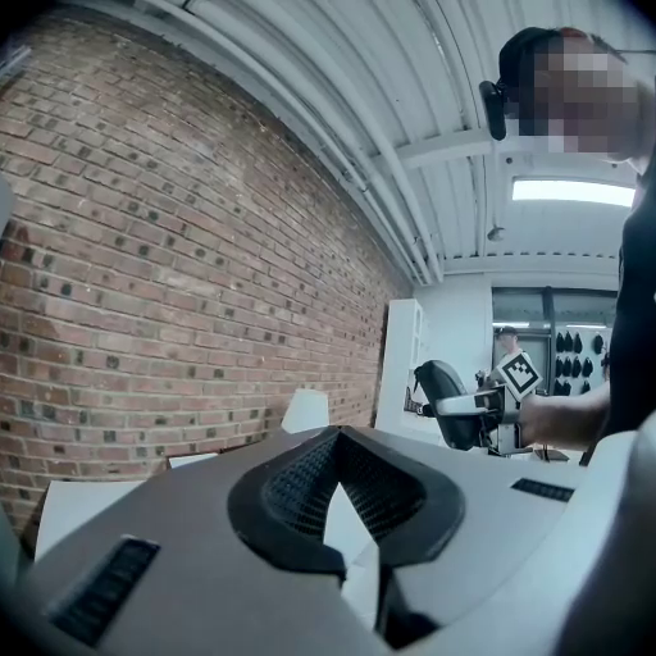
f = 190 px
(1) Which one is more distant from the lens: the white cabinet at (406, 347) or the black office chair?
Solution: white cabinet
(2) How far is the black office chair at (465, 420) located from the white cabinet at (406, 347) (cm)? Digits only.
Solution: 153.4
